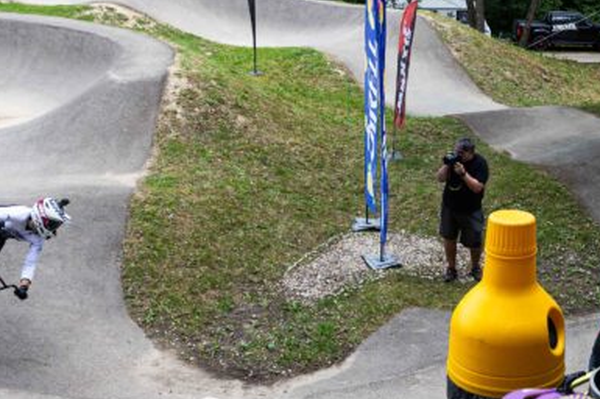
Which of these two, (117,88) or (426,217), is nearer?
(426,217)

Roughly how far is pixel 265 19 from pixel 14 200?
60.6 ft

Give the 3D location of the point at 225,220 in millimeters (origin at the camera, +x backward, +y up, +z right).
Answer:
(-12408, -340, -1212)

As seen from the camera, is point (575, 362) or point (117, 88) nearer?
point (575, 362)

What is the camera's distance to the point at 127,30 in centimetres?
2114

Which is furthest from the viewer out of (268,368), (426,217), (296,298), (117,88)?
(117,88)

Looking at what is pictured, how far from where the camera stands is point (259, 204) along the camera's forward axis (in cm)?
1310

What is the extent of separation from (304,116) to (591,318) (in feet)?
30.0

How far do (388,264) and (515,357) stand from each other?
8410 millimetres

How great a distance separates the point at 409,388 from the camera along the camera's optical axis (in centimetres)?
736

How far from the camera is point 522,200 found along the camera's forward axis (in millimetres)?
13579

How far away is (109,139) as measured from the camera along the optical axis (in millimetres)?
14644

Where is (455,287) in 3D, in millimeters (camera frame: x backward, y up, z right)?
(-10669, -1204, 2112)

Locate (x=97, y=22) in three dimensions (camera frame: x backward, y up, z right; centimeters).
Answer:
(-2379, 550, -630)

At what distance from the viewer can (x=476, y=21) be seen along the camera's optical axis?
34129 mm

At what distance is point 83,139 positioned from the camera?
14.7 m

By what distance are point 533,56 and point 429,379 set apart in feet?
71.3

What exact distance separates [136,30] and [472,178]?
52.2 ft

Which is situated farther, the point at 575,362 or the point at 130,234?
the point at 130,234

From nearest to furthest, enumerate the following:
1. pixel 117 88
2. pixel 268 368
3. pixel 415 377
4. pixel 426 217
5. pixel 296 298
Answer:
pixel 415 377, pixel 268 368, pixel 296 298, pixel 426 217, pixel 117 88

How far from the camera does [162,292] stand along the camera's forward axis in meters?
10.6

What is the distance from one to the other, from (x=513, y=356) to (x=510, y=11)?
46.1 m

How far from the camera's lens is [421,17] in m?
25.9
